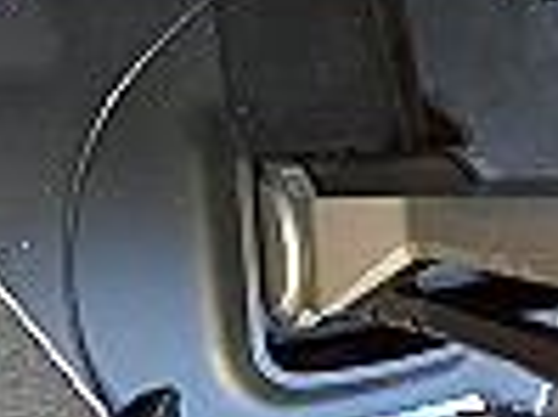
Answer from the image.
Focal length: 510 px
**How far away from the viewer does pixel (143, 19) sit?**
Approximately 0.403 m.

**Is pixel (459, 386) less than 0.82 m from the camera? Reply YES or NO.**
YES

